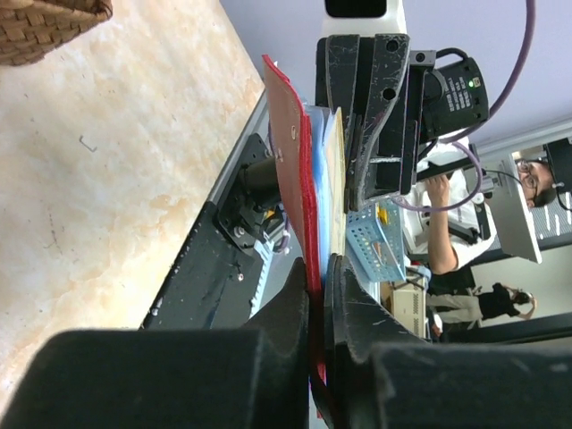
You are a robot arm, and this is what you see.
From where the picture was taken, the spot at <57, 19> is about 23.7 centimeters away.
Depth-wise, of the spot at <240, 317> and the spot at <42, 192>, the nearer is the spot at <42, 192>.
In this photo, of the spot at <102, 188> and the spot at <285, 269>, the one closer to the camera is the spot at <102, 188>.
The distance between the lens and the spot at <56, 268> is 27.2 centimeters.
